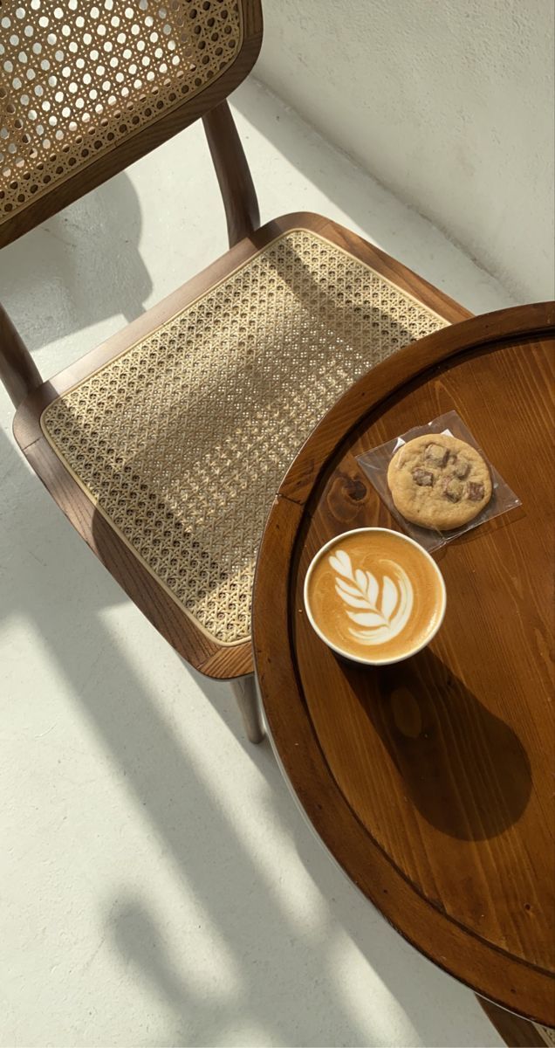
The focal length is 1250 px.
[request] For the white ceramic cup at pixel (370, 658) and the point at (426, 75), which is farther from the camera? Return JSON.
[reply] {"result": "point at (426, 75)"}
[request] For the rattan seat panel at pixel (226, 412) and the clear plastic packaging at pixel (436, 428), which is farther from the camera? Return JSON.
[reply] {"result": "rattan seat panel"}
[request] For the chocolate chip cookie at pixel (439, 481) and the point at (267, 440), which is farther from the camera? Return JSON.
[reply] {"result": "point at (267, 440)"}
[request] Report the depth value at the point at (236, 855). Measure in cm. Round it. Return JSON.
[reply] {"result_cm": 125}
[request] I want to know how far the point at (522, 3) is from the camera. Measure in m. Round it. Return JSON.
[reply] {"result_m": 1.28}
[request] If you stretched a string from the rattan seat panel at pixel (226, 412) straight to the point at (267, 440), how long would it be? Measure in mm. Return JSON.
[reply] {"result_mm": 45}
